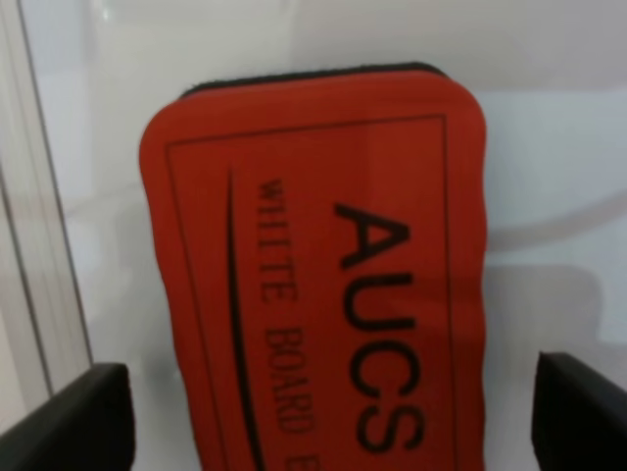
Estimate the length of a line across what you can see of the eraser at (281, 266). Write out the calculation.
Actual size ≈ 5.8 cm
Endpoints: (159, 266), (483, 266)
Apparent size = 483 − 159 = 324 px
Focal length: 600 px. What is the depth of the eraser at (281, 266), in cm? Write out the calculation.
Distance from the camera = focal length × actual size / apparent size = 600 × 5.8 / 324 = 10.7 cm
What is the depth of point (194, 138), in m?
0.100
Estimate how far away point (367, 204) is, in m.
0.102
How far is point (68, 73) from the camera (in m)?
0.118
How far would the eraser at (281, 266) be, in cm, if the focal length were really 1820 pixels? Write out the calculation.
Distance from the camera = focal length × actual size / apparent size = 1820 × 5.8 / 324 = 32.6 cm
